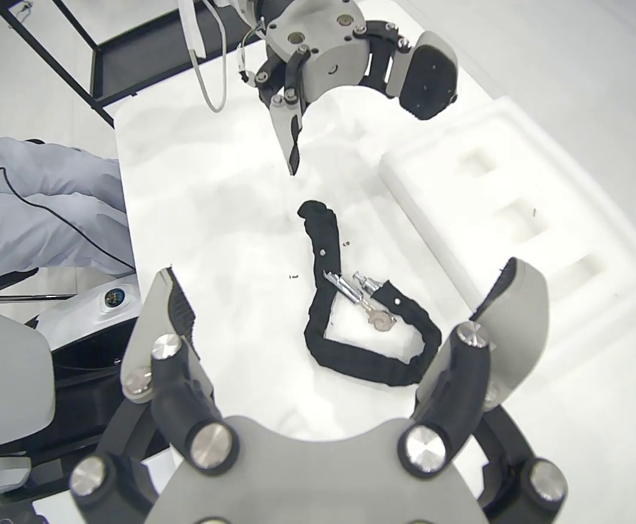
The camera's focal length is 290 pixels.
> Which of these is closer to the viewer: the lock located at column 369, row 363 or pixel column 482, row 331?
pixel column 482, row 331
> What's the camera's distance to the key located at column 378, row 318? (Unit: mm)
around 342 millimetres
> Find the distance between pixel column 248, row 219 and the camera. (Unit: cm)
around 41.2 centimetres
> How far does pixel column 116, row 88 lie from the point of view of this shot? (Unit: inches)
around 32.3 inches
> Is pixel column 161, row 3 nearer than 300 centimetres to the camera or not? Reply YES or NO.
YES
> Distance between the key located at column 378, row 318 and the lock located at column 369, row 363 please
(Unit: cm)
around 5.5 centimetres
